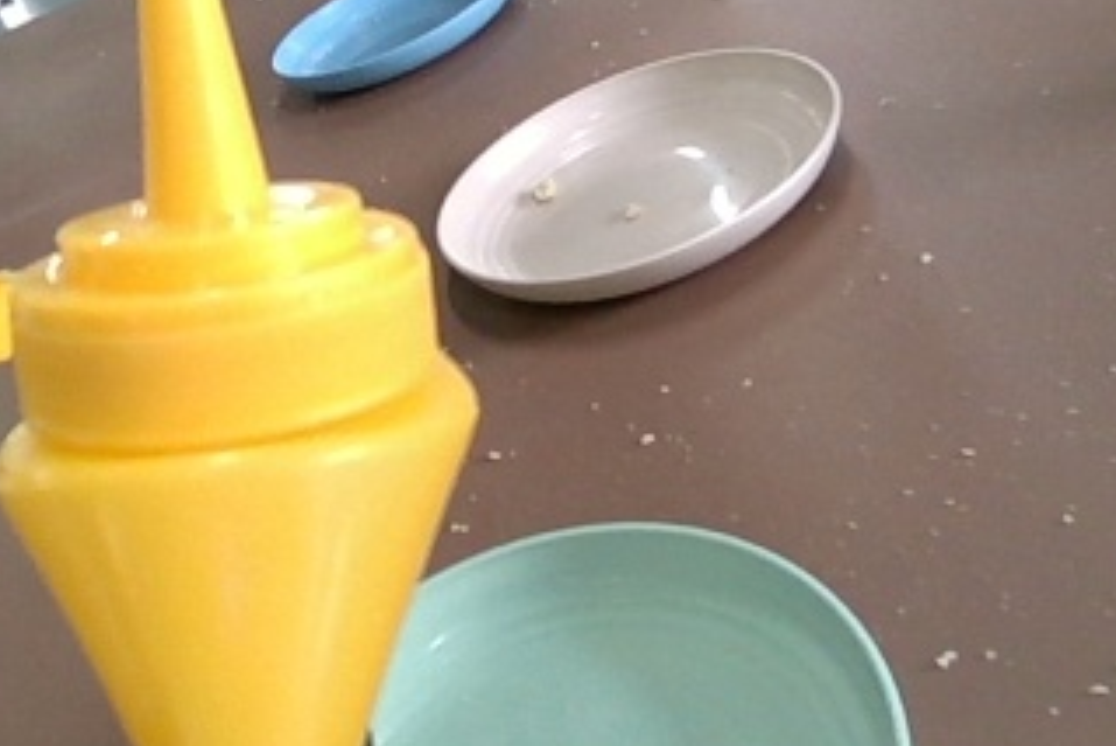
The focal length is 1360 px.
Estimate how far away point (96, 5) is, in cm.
163.8
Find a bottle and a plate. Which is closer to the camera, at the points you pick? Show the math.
Bottle: at (229, 464), depth ≈ 11.2 cm
Plate: at (624, 681), depth ≈ 40.3 cm
Comparison: 11.2 < 40.3
Answer: bottle
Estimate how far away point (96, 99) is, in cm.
126.7
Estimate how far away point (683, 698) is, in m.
0.39
